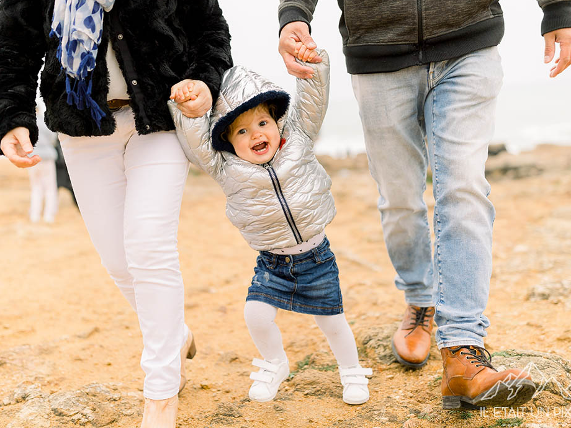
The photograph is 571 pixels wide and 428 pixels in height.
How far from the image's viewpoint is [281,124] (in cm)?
240

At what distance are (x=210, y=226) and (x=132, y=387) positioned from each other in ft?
12.3

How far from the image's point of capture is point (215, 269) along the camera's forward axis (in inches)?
191

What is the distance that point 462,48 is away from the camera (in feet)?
7.62

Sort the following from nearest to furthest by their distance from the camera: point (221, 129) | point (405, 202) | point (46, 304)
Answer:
point (221, 129) < point (405, 202) < point (46, 304)

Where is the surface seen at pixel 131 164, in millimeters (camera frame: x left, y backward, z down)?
(576, -2151, -185)

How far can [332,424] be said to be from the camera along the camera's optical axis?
231 centimetres

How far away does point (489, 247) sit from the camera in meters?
2.25

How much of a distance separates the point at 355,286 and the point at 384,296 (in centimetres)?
28

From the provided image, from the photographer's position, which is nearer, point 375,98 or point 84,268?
point 375,98

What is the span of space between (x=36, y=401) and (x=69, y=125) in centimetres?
124

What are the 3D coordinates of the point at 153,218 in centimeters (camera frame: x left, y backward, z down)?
(47, -206, 2)

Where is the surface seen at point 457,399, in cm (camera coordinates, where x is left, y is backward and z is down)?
(-62, -212, 67)

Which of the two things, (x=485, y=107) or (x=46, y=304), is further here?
(x=46, y=304)

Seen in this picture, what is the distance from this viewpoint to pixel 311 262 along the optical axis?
2.38m

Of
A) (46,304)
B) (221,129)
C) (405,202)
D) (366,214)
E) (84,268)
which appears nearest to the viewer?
(221,129)

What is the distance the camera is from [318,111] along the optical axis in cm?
237

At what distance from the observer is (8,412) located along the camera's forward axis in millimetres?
2437

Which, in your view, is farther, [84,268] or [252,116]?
[84,268]

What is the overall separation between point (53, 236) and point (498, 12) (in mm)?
5031

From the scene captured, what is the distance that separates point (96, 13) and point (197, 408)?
5.44ft

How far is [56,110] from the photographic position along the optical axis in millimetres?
2097

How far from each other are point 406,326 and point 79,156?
1.71 m
